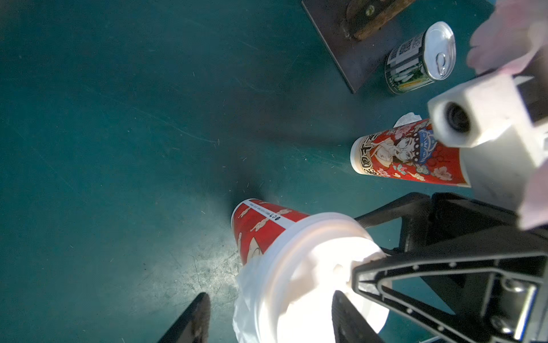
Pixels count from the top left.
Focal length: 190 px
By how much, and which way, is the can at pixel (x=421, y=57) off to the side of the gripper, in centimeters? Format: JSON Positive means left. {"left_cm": -21.7}
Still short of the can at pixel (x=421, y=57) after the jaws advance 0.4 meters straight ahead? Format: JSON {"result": false}
